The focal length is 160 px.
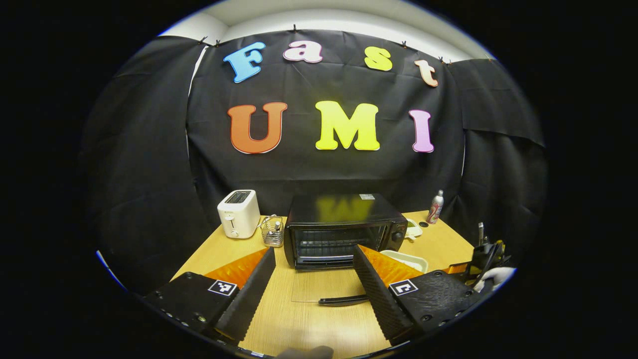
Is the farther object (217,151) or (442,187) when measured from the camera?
(442,187)

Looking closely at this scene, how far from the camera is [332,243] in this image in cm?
46.2

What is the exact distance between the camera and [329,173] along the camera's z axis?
762mm

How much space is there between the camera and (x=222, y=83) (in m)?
0.565

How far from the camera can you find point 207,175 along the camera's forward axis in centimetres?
69.0

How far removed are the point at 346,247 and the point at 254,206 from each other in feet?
1.298

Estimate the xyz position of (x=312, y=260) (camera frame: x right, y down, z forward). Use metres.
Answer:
(-0.015, 0.244, 0.397)

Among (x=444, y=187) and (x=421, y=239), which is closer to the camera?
(x=421, y=239)

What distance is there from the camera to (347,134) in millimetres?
733

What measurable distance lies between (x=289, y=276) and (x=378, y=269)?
373 millimetres

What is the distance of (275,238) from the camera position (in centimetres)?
49.8

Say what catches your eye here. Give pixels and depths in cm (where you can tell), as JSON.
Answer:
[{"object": "handle", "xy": [344, 300], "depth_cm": 27.5}, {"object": "wire basket", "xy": [272, 232]}, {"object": "black electric oven", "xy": [344, 227], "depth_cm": 34.4}, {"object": "white toaster", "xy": [238, 213], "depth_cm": 47.3}, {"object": "bottle", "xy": [436, 207], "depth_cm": 54.8}]

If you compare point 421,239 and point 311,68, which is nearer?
point 421,239

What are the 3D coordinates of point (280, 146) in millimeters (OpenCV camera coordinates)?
(-172, -195, 716)

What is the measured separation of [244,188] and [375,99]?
0.854 m

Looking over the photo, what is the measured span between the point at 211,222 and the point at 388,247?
0.902m

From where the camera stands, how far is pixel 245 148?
696 mm

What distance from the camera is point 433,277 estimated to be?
0.061 metres
